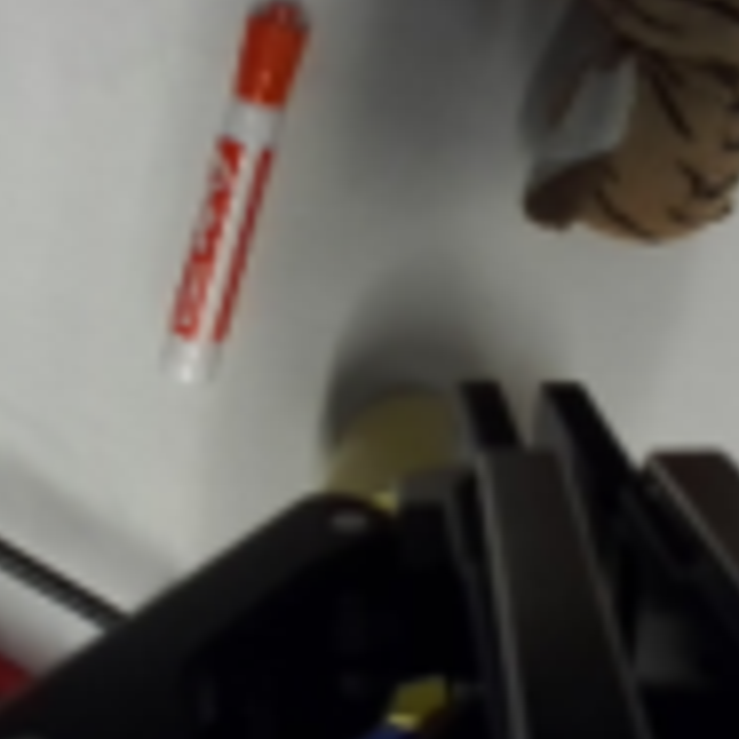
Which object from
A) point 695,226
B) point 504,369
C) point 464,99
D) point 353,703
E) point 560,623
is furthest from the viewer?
point 504,369

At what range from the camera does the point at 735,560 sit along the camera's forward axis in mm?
97

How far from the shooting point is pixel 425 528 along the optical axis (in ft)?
0.379

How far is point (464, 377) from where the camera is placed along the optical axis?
331 mm

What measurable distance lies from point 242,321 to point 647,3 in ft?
0.518

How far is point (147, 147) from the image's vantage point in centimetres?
29.8

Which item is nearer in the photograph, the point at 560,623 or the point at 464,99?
the point at 560,623

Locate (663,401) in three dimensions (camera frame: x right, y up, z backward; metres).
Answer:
(0.101, -0.011, -0.336)

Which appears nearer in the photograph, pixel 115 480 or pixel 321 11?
pixel 321 11

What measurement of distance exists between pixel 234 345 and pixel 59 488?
8.5cm

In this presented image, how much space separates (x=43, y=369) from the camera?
12.87 inches

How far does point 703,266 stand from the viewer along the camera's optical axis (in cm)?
31.7

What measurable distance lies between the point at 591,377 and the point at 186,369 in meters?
0.137

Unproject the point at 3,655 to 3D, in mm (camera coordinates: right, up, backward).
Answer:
(-139, -109, -368)

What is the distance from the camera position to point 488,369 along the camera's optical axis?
0.330 metres

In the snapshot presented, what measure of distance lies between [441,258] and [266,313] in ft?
0.200

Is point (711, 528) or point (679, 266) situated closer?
point (711, 528)

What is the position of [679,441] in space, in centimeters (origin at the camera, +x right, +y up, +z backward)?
(10.8, -2.5, -34.2)

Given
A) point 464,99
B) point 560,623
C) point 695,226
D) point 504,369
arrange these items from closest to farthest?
point 560,623 < point 695,226 < point 464,99 < point 504,369

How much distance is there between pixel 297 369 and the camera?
329mm

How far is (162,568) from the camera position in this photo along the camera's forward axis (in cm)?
35.8

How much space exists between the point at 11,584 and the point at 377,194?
0.650 ft

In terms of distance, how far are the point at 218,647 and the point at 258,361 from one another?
9.27 inches
